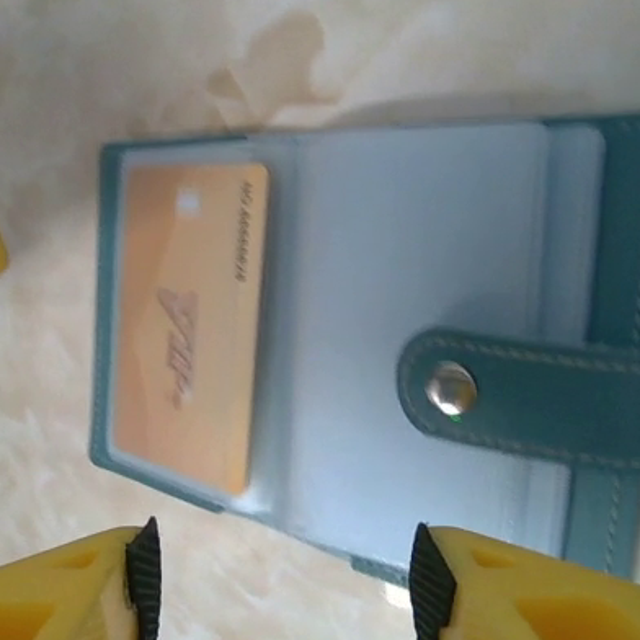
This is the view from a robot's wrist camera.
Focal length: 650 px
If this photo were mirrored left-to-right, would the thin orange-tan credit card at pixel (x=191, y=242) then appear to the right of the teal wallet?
Yes.
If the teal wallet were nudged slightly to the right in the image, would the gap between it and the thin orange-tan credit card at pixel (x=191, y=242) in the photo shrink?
No.
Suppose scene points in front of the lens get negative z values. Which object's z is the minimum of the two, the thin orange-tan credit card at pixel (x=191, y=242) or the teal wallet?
The thin orange-tan credit card.
